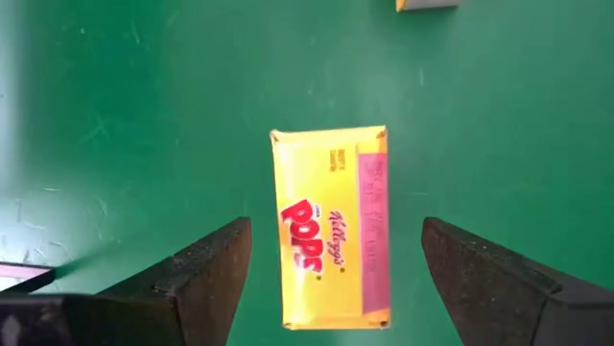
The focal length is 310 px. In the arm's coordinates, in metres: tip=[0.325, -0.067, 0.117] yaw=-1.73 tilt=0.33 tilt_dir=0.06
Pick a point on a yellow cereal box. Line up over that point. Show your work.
Yellow cereal box: at (331, 162)
Going straight down, the gripper lands at: (338, 230)
Offset right in the picture ≈ -0.002 m
Offset up in the picture ≈ 0.024 m
Picture right, in the arm's axes = (cos(yaw), sin(yaw)) = (cos(-1.73), sin(-1.73)) = (-0.159, -0.987)
Picture up, in the arm's axes = (-sin(yaw), cos(yaw)) = (0.987, -0.159)
Move = offset right × picture right + offset up × picture up = -0.002 × (-0.159, -0.987) + 0.024 × (0.987, -0.159) = (0.024, -0.002) m
Target = tip + move = (0.325, -0.067) + (0.024, -0.002) = (0.349, -0.069) m
Distance to move = √(0.024² + (-0.002)²) = 0.024 m
Lined up already (within 0.02 m)? 0.024 ≥ 0.02, so no
